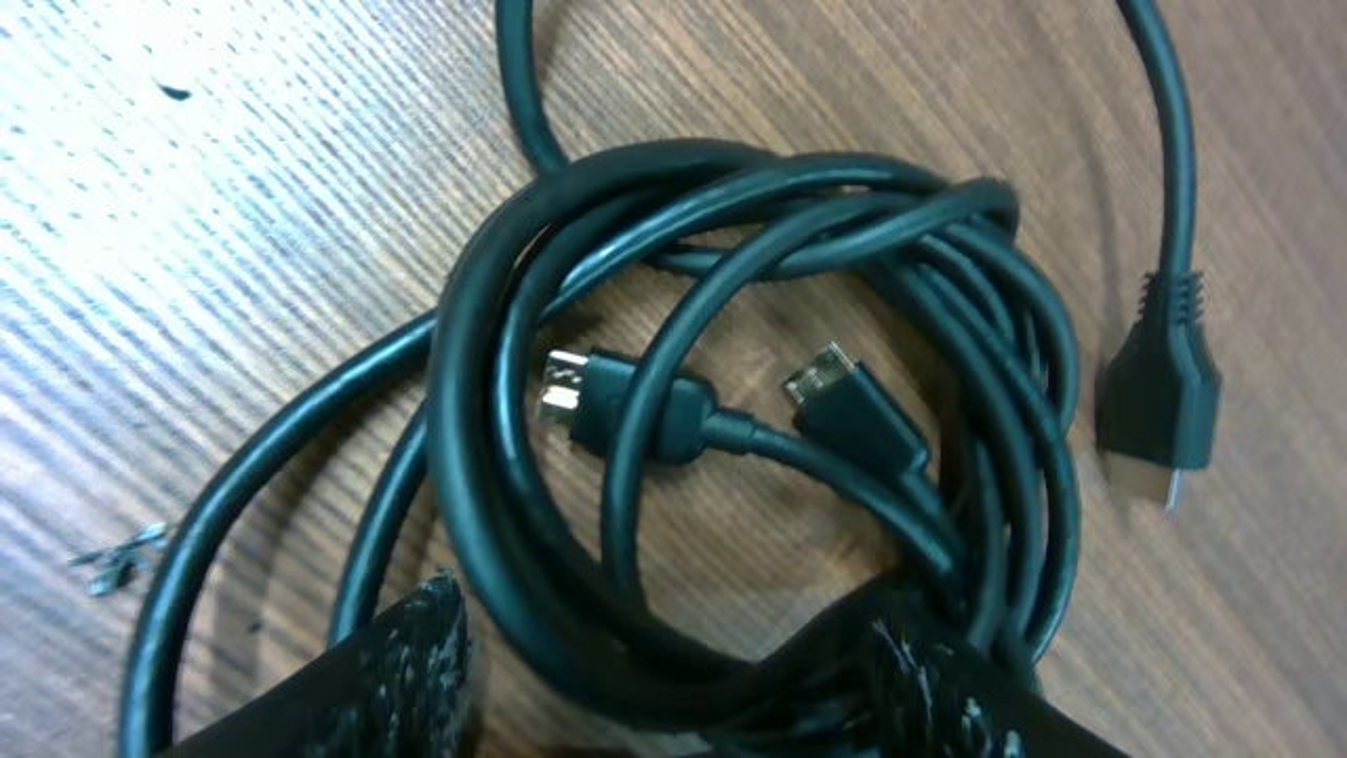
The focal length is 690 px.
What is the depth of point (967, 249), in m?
0.119
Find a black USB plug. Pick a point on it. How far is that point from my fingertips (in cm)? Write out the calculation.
Where the fingertips would meet: pixel (668, 622), depth ≈ 9.5 cm
Black USB plug: pixel (853, 420), depth ≈ 12.1 cm
Ahead = object depth − fingertip depth = 12.1 − 9.5 = 2.6 cm
Right of the fingertips ≈ 3.3 cm
Down from the fingertips ≈ -2.7 cm
Total distance = √(ahead² + right² + down²) = √(2.6² + 3.3² + (-2.7)²) = 5.0 cm
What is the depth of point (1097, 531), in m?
0.160
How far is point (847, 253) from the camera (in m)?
0.107
